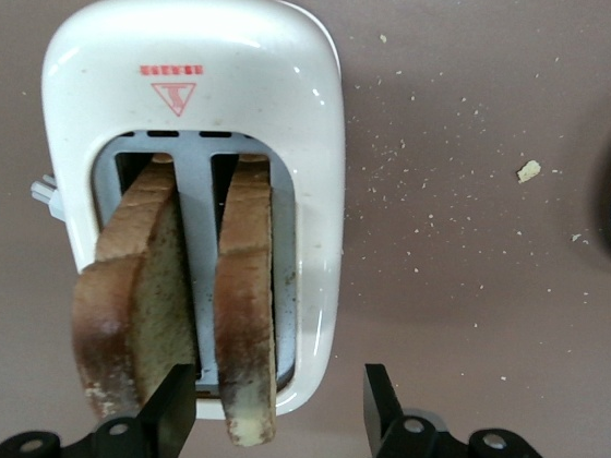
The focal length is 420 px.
Guess how far pixel (115, 68) is from the lens. Tell me briefly.
=> 158mm, roughly.
Tell me if pixel (385, 17) is farther away than the toaster at (192, 77). Yes or no?
=> yes
From the camera, how far is pixel (146, 190)? Tell me briefly.
=> 182mm.
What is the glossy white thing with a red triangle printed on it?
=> It's a two-slot toaster.
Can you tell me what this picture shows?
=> Seen from above, a white appliance with two slices of bread in its slots sits on a brownish surface scattered with crumbs, with black gripper fingers at the bottom edge.
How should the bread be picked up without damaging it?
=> Grip a slice lightly by its flat sides and lift it straight out of the slot, so the soft bread doesn't get squashed or torn.
